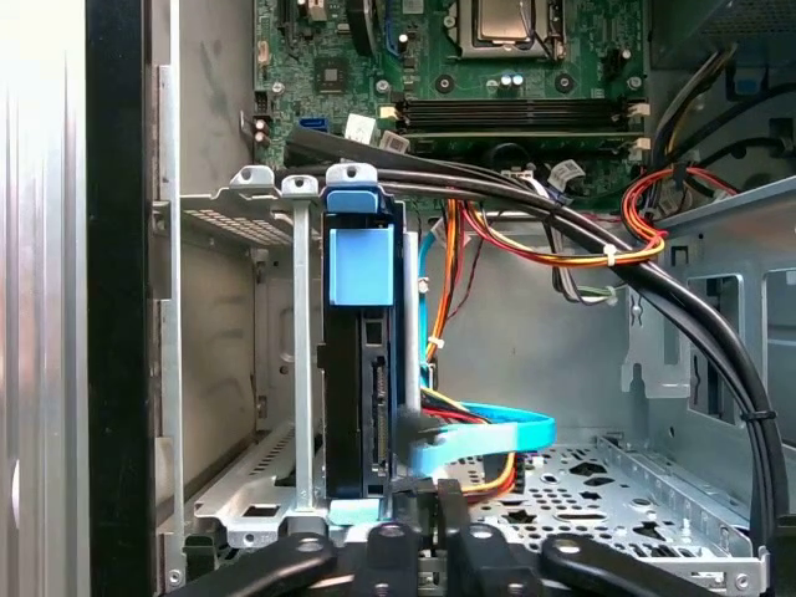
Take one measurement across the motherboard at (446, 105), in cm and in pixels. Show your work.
True span ≈ 23.4 cm
Edges: (255, 105), (644, 105)
Span in pixels = 644 - 255 = 389 px
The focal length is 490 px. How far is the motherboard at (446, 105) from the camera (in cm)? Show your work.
Depth = focal length × true span / span in pixels = 490 × 23.4 / 389 = 29.5 cm
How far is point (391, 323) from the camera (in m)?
0.173
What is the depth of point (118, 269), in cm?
15.1
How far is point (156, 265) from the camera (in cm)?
15.8
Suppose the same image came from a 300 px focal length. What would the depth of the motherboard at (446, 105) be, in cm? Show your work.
Depth = focal length × true span / span in pixels = 300 × 23.4 / 389 = 18.0 cm
